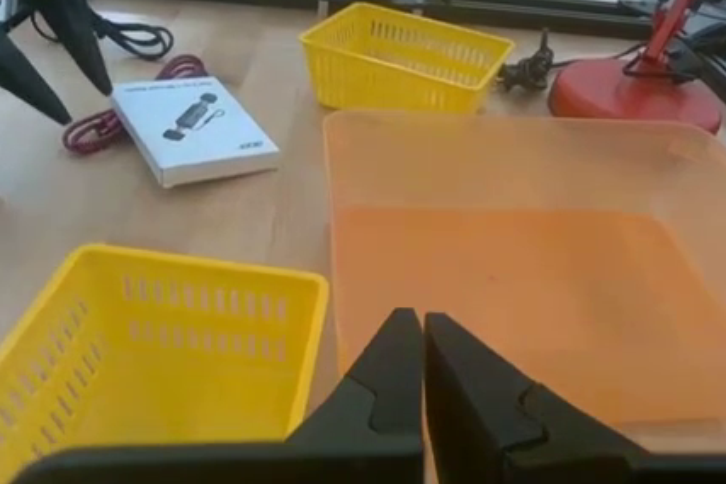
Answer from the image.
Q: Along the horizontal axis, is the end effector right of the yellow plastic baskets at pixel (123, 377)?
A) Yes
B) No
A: A
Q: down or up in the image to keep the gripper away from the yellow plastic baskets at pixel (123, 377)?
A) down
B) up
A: B
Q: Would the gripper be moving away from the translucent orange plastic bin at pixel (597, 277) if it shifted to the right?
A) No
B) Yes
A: A
